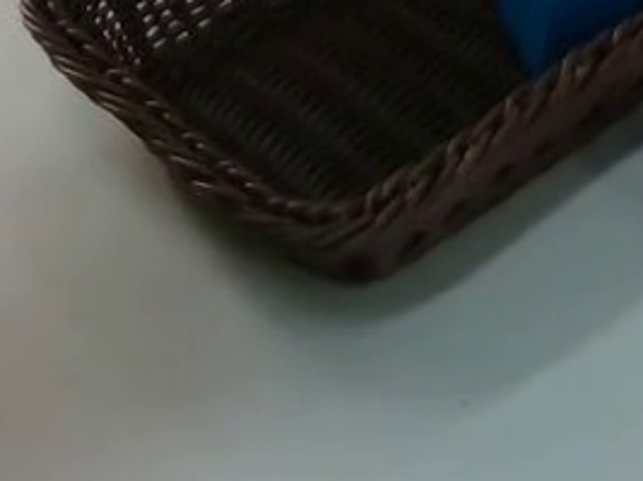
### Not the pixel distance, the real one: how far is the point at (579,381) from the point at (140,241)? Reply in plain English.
Between the point at (579,381) and the point at (140,241), the distance is 7 in.

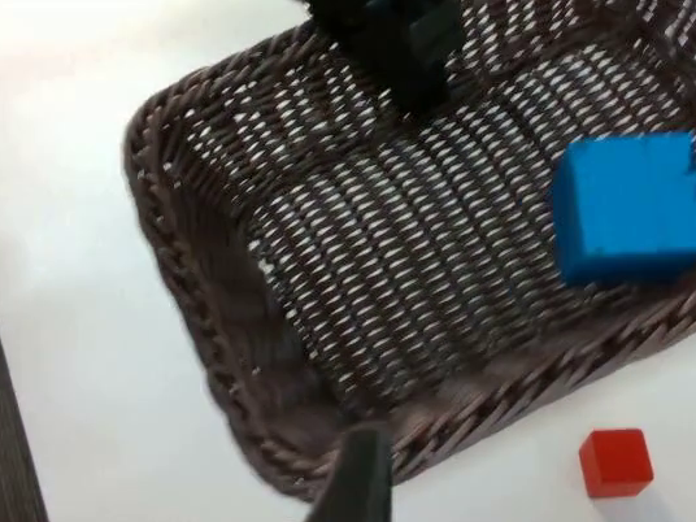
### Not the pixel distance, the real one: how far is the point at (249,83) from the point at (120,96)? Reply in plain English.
Between the point at (249,83) and the point at (120,96), the distance is 7 in.

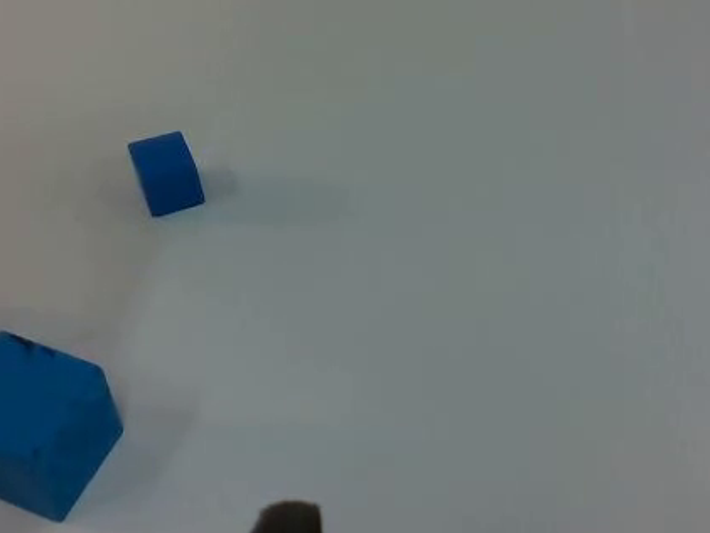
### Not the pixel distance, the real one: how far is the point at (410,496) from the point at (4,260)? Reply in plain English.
Between the point at (410,496) and the point at (4,260), the distance is 9 in.

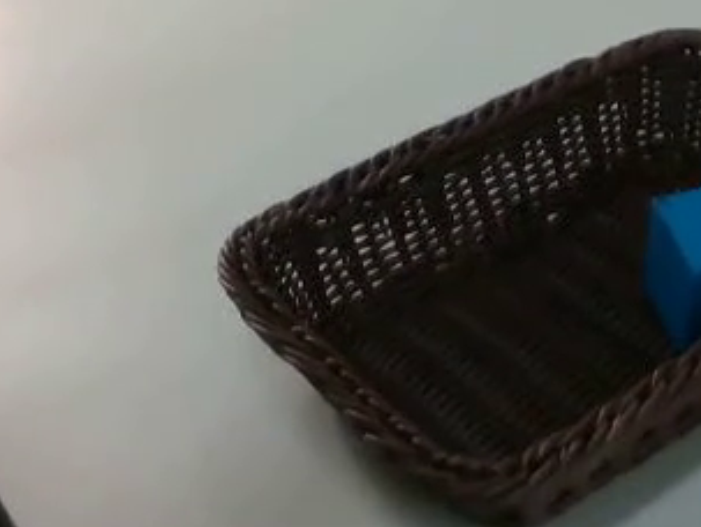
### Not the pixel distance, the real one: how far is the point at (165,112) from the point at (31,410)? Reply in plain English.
Between the point at (165,112) and the point at (31,410), the distance is 9 in.

